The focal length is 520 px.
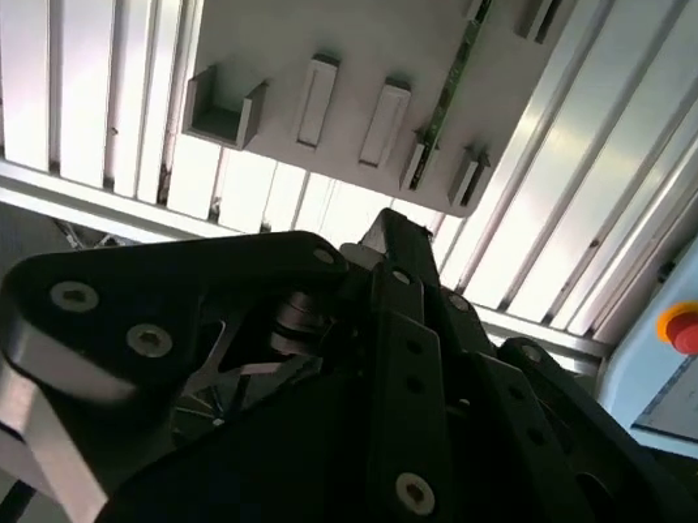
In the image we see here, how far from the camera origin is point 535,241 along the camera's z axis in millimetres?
386

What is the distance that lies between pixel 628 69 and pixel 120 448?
13.94 inches

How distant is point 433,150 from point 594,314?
0.208m

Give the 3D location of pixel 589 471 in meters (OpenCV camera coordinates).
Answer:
(0.047, 0.041, 0.099)

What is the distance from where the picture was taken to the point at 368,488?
0.064m

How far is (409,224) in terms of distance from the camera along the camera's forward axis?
0.165 metres

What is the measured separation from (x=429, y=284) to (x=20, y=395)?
9.3 cm

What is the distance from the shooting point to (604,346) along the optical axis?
1.407 ft

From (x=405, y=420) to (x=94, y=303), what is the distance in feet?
0.162

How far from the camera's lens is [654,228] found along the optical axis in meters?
0.372

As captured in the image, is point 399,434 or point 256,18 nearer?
point 399,434

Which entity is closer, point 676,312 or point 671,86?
point 671,86

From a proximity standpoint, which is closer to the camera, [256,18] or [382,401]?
[382,401]

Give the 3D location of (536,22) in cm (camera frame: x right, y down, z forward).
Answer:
(10.4, -13.2, 28.3)

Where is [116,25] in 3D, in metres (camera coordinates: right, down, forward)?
(-0.147, -0.149, 0.331)

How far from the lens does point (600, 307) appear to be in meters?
0.411

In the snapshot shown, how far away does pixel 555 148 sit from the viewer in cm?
34.8

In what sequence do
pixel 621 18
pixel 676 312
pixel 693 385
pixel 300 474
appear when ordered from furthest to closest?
pixel 693 385, pixel 676 312, pixel 621 18, pixel 300 474

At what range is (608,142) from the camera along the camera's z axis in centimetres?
34.3

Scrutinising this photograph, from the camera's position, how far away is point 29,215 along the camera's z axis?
1.386 meters

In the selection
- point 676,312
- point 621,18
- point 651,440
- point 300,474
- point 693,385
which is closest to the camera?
point 300,474

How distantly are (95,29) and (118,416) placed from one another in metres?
0.336

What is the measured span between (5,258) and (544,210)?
5.087 feet
